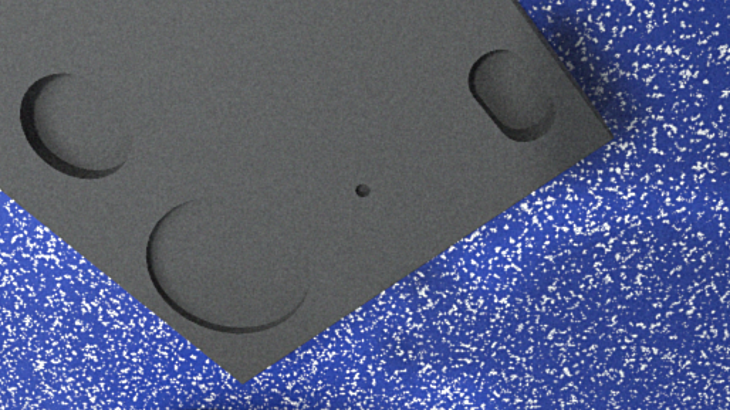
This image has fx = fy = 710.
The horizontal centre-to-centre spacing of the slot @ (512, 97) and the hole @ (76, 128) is 11.4 centimeters.
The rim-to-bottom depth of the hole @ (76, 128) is 0.6 centimeters.
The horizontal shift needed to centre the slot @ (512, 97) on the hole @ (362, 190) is 4.6 centimeters.
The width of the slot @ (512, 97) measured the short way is 1.4 centimeters.
